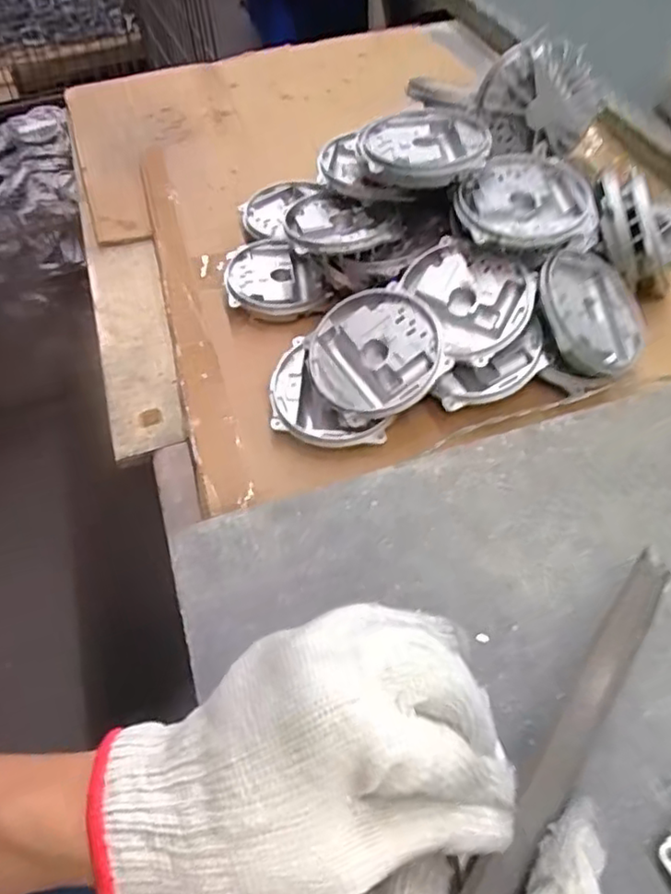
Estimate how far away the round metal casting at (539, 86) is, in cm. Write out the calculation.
Edges: (568, 41), (497, 142)
Actual size ≈ 11.1 cm
Size in the image = √((568 - 497)² + (142 - 41)²) = 123 px
Focal length ≈ 660 px
Depth = focal length · actual size / size in the image = 660 · 11.1 / 123 = 59.6 cm
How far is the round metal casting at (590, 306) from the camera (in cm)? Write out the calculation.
Edges: (562, 248), (616, 378)
Actual size ≈ 11.6 cm
Size in the image = √((616 - 562)² + (378 - 248)²) = 141 px
Depth = focal length · actual size / size in the image = 660 · 11.6 / 141 = 54.3 cm
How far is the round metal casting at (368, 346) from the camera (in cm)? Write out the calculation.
Edges: (306, 357), (446, 357)
Actual size ≈ 11.4 cm
Size in the image = 446 - 306 = 140 px
Depth = focal length · actual size / size in the image = 660 · 11.4 / 140 = 53.7 cm
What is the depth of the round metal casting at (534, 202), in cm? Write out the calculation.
Edges: (452, 205), (596, 205)
Actual size ≈ 12.1 cm
Size in the image = 596 - 452 = 144 px
Depth = focal length · actual size / size in the image = 660 · 12.1 / 144 = 55.5 cm
